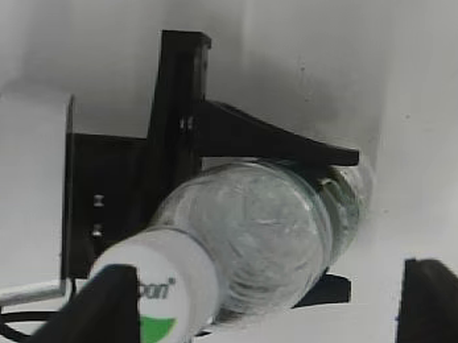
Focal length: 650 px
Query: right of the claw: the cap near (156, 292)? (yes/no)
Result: no
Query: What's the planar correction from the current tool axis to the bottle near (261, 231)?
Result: left: 0.1 cm / down: 3.3 cm
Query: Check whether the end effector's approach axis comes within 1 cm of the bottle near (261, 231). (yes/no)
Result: no
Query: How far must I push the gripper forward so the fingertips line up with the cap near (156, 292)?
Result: 2.8 cm
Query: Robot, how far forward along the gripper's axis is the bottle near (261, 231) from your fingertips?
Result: 8.7 cm
